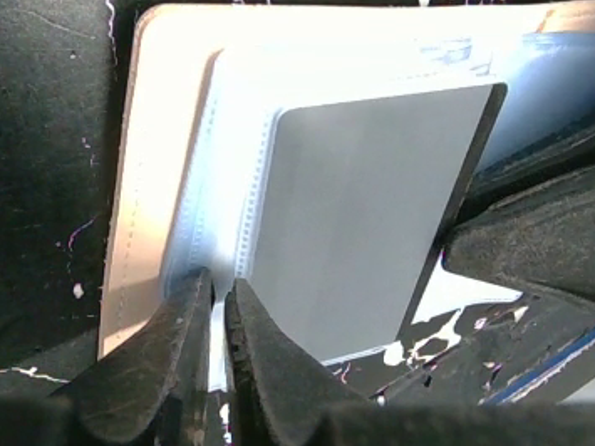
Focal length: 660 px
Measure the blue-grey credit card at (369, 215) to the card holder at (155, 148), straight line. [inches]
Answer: It comes to 2.4 inches.
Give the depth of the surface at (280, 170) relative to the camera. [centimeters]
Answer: Around 13.6 centimeters.
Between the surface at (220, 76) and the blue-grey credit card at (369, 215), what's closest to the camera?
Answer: That's the surface at (220, 76).
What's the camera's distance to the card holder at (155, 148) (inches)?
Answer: 4.6 inches, roughly.
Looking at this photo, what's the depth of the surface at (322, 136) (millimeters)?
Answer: I'd say 136 millimeters.
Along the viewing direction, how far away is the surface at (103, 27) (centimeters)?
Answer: The surface at (103, 27) sits about 10.5 centimeters away.
